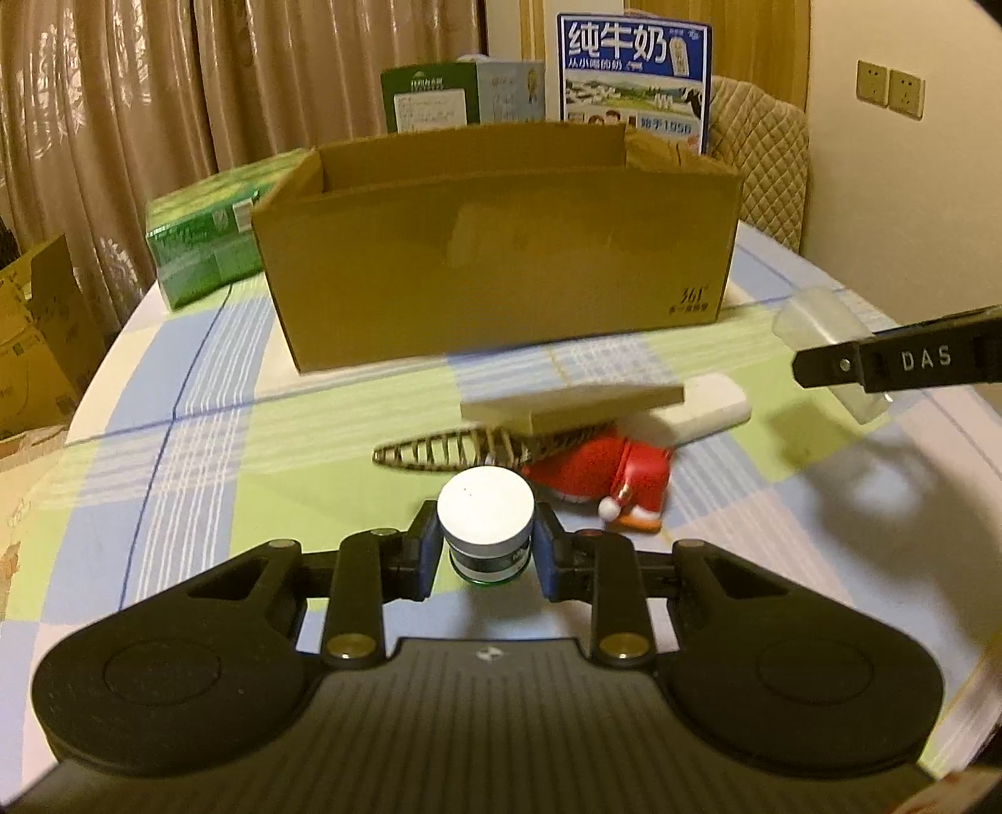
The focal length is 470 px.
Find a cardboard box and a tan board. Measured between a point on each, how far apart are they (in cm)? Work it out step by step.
Cardboard box: pixel (468, 238), depth ≈ 27.8 cm
Tan board: pixel (582, 405), depth ≈ 19.3 cm
Offset in the image plane ≈ 11.4 cm
Depth offset = 27.8 − 19.3 = 8.5 cm
Distance = √(offset in the image plane² + depth offset²) = √(11.4² + 8.5²) = 14.2 cm
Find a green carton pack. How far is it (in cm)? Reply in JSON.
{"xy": [200, 238], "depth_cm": 40.3}
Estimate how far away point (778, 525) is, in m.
0.20
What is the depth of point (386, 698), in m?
0.05
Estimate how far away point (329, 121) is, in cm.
119.9
